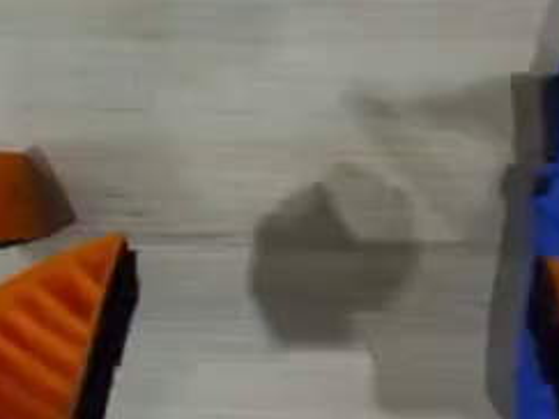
(1) what is distance of the surface at (284, 231) to the camera
Solution: 37.5 centimeters.
(2) Estimate how far from the lens the surface at (1, 272) is.
Solution: 39.4 centimeters.
(3) Give me the depth of the surface at (238, 127).
Solution: 37.6 centimeters.
(4) Would you say the surface at (362, 148) sits under 20 centimeters away from the camera?
Solution: No.
(5) Looking at this photo, what's the depth of the surface at (263, 344)?
Solution: 38.0 centimeters.
(6) Could you estimate how far the surface at (325, 63) is from the camera?
Solution: 36.9 centimeters.
(7) Please report the distance between the lens and the surface at (364, 61).
Solution: 36.7 centimeters.
